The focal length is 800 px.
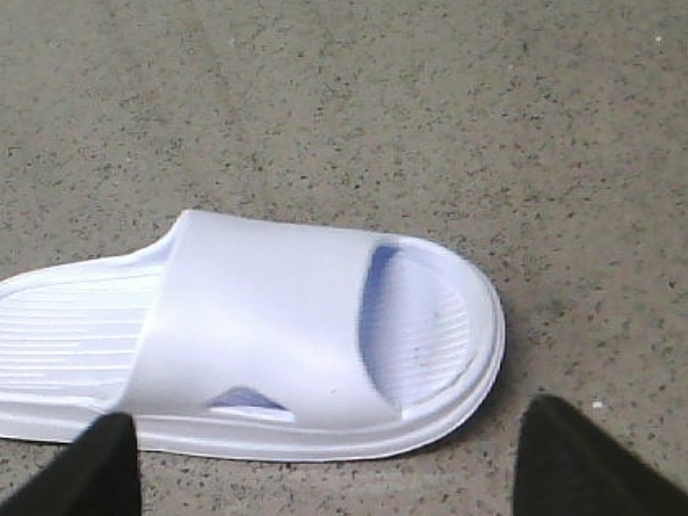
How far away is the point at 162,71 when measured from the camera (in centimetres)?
51.4

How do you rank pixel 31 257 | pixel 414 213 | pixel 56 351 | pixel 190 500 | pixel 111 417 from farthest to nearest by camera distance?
pixel 31 257 → pixel 414 213 → pixel 56 351 → pixel 190 500 → pixel 111 417

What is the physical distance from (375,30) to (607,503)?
430 millimetres

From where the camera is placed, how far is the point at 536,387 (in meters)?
0.29

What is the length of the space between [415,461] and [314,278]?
7.4 centimetres

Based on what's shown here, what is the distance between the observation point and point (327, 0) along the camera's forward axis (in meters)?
0.52

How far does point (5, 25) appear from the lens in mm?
620

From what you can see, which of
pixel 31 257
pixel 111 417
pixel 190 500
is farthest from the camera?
pixel 31 257

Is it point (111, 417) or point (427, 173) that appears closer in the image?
point (111, 417)

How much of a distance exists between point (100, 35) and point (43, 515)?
0.54 metres

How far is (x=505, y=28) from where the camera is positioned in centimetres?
44.9

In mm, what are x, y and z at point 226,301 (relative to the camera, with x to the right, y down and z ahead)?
(-42, 15, 283)

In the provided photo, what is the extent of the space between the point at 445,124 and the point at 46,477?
33.8 centimetres

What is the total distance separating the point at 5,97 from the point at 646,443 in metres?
0.46

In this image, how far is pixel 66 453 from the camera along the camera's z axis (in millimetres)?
99

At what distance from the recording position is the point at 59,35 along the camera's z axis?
0.59 meters

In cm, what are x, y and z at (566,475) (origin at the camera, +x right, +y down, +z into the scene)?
(2.6, 2.6, 9.6)

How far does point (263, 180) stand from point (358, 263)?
0.13 m

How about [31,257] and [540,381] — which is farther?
[31,257]

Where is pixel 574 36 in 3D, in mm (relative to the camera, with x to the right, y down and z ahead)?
(122, -118, 428)

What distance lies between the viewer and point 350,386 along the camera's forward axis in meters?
0.27

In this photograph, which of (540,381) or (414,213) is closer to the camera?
(540,381)

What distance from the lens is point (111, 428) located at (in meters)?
0.10
